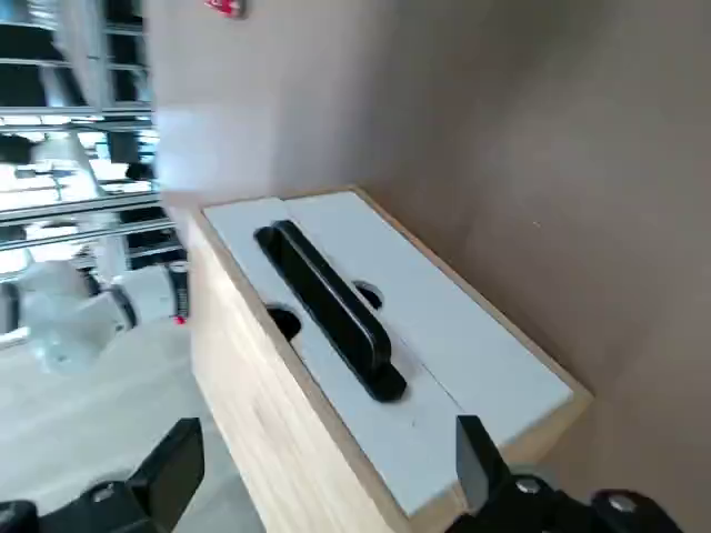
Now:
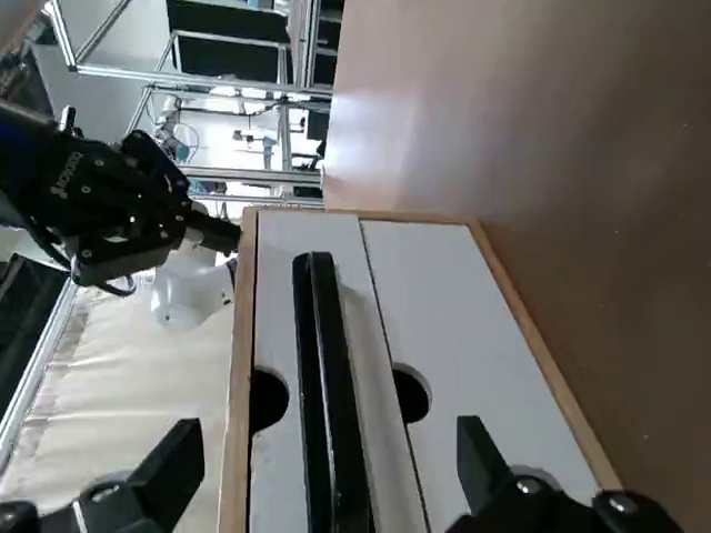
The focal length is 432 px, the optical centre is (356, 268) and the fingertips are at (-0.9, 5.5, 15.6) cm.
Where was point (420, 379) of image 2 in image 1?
[368, 287]
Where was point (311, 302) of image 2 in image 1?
[292, 252]
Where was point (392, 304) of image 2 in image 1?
[331, 249]
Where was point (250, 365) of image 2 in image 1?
[262, 305]
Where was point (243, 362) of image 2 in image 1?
[257, 304]
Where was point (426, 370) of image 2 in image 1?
[371, 279]
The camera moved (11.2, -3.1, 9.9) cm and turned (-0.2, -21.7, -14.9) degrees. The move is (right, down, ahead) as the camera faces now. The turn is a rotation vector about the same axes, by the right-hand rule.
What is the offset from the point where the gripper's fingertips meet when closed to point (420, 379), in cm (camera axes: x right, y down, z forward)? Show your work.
Match in image 1: (368, 287)
Lens distortion: small
Corrected for the turn = (368, 287) rotated by (0.2, 21.7, 14.9) degrees = (534, 312)
Disparity in x = 534 - 420 = 114 px
Pixels from centre = 534 - 356 = 178 px
Depth = (focal length · move right - pixels from centre · move ahead) / disparity = (432 · 11.2 - 178 · 9.9) / 114 = (4838.4 - 1762.2) / 114 = 3076.2 / 114 = 27.0 cm
Right of the camera = (x - centre x) · depth / focal length = (420 - 356) · 27.0 / 432 = 4.0 cm
Down from the camera = (y - centre y) · depth / focal length = (379 - 268) · 27.0 / 432 = 6.9 cm
Offset = (right, down, depth) - fingertips = (4.0, 6.9, 27.0) - (-0.9, 5.5, 15.6) = (4.9, 1.4, 11.4) cm
Between the fingers? no
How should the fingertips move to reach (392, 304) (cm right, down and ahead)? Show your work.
Match in image 1: (331, 249)
Lens distortion: small
Corrected for the turn = (331, 249) rotated by (0.2, 21.7, 14.9) degrees = (504, 263)
Disparity in x = 504 - 392 = 112 px
Pixels from centre = 504 - 356 = 148 px
Depth = (focal length · move right - pixels from centre · move ahead) / disparity = (432 · 11.2 - 148 · 9.9) / 112 = (4838.4 - 1465.2) / 112 = 3373.2 / 112 = 30.1 cm
Right of the camera = (x - centre x) · depth / focal length = (392 - 356) · 30.1 / 432 = 2.5 cm
Down from the camera = (y - centre y) · depth / focal length = (304 - 268) · 30.1 / 432 = 2.5 cm
Offset = (right, down, depth) - fingertips = (2.5, 2.5, 30.1) - (-0.9, 5.5, 15.6) = (3.4, -3.0, 14.5) cm
Between the fingers? no
